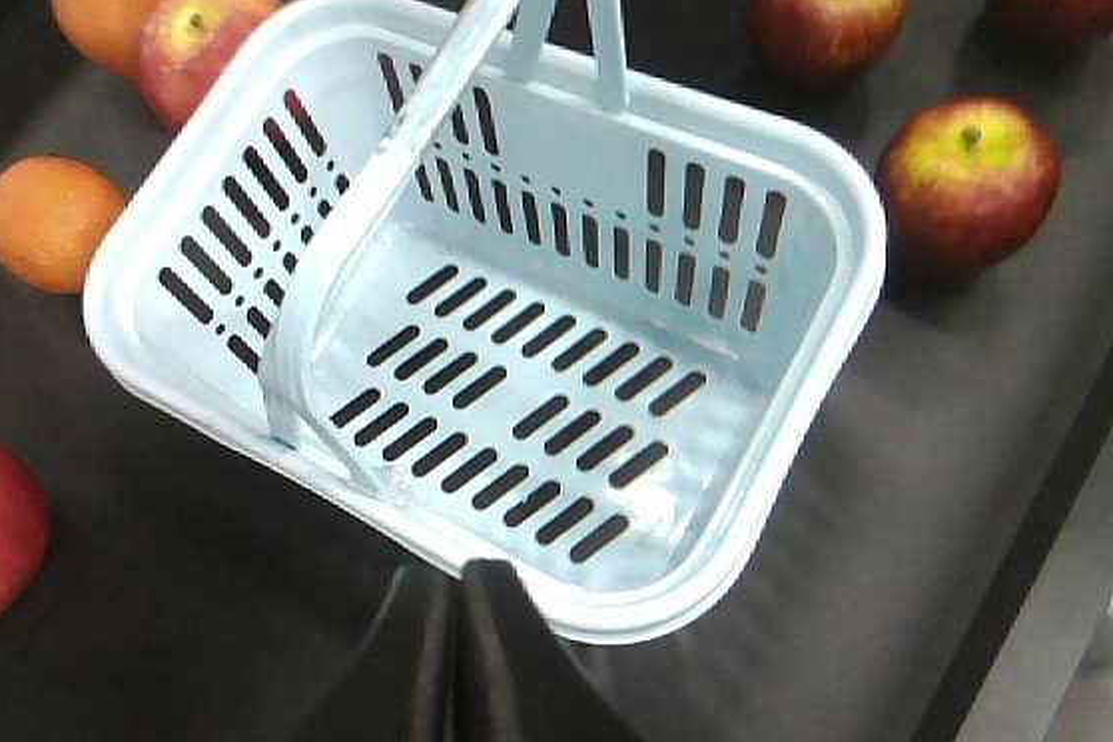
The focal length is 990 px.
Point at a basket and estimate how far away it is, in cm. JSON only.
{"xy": [529, 298], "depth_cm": 51.6}
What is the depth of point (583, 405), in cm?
48.7
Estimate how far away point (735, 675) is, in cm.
42.6
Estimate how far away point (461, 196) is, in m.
0.498
